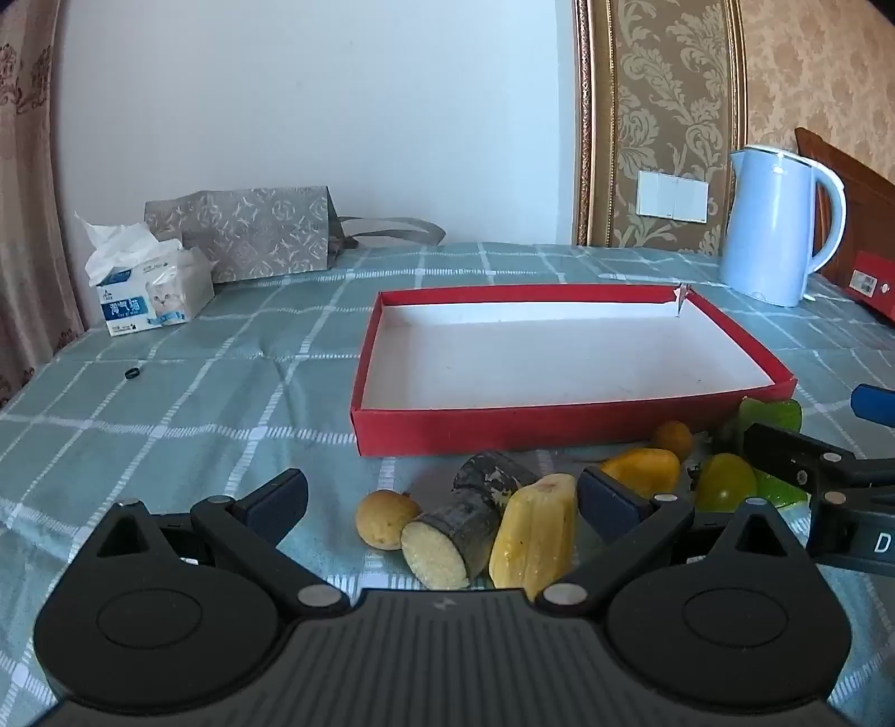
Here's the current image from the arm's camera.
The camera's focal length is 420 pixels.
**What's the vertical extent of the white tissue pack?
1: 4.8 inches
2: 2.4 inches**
1: 4.8 inches

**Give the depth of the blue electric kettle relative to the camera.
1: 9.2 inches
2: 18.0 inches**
2: 18.0 inches

